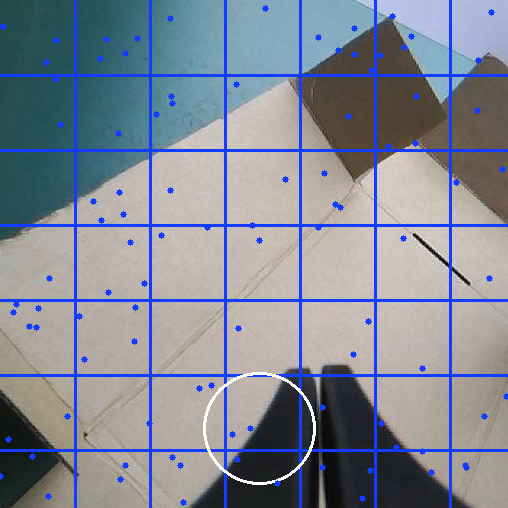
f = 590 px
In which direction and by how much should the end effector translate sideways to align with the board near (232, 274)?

Left 4.9 centimeters

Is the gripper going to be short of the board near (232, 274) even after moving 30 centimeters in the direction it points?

No

